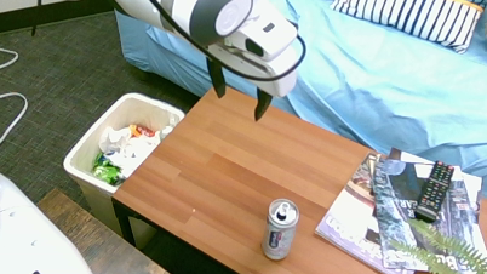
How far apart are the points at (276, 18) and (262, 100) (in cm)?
14.6
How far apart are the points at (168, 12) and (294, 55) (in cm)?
21.0
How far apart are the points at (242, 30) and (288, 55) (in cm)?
7.6
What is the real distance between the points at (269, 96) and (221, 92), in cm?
11.0
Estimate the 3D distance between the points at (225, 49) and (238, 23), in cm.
15.4
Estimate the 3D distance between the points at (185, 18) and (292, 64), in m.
0.200
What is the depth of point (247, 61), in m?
0.726
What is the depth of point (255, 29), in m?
0.664
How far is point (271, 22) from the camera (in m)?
0.674
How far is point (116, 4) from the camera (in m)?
0.623
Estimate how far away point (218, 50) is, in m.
0.766
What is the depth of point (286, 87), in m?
0.705
